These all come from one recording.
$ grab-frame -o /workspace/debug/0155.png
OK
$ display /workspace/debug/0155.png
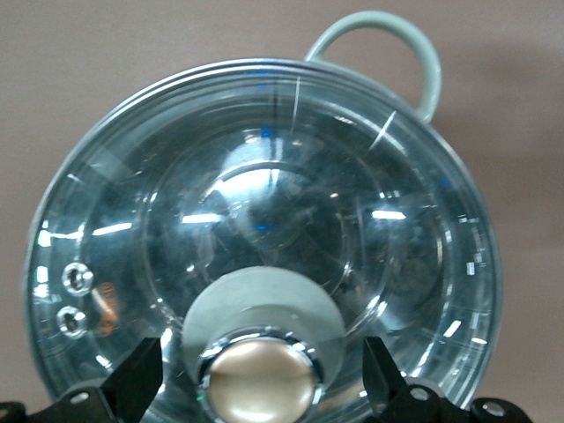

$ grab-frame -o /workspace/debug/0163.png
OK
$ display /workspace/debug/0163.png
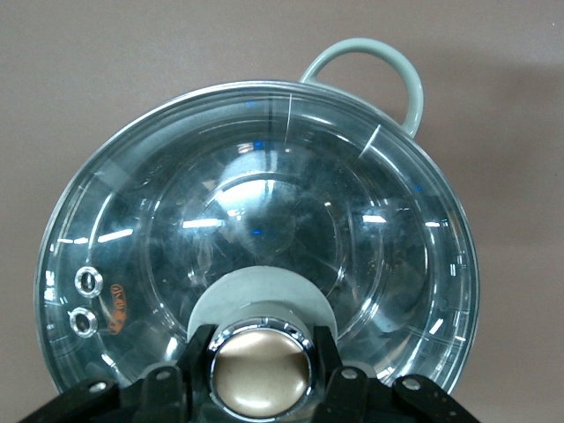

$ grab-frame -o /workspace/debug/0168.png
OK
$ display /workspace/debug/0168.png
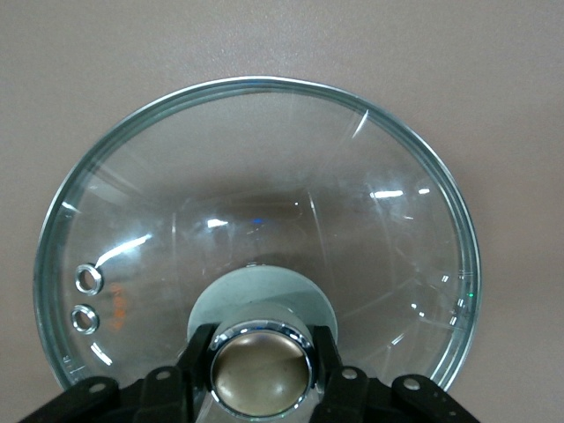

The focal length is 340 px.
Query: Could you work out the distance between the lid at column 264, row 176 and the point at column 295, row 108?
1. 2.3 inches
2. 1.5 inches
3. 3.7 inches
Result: 2
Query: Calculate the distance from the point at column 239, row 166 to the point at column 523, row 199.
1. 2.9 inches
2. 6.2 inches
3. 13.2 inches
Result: 2
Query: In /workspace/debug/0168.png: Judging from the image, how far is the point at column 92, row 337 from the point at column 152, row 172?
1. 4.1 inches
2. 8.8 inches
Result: 1
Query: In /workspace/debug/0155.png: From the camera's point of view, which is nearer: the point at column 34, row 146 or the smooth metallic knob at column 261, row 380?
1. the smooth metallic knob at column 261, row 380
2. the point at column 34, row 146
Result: 1
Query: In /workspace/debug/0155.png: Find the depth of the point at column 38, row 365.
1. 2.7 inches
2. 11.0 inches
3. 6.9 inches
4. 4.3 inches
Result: 3
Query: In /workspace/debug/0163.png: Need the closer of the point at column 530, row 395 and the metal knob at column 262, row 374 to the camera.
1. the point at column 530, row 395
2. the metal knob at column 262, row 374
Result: 2
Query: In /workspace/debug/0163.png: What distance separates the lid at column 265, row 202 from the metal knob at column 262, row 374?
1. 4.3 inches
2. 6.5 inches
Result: 1
